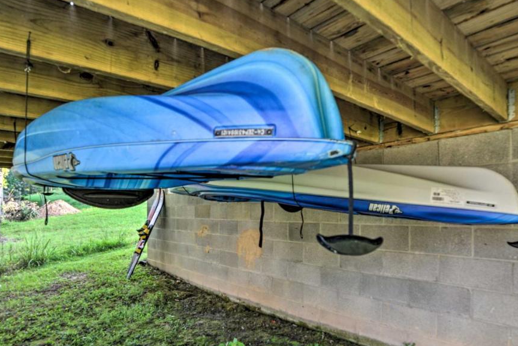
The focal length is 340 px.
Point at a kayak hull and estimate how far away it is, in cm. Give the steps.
Location: (385, 193)
Opposite edges: (173, 190), (517, 196)
Apparent size = sqrt((517 - 173)**2 + (196 - 190)**2) = 344 px
Actual size ~ 182.4 cm
Depth = focal length * actual size / apparent size = 340 * 182.4 / 344 = 180.3 cm
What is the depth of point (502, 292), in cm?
183.1
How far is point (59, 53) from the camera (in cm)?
134.5
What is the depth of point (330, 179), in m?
1.818
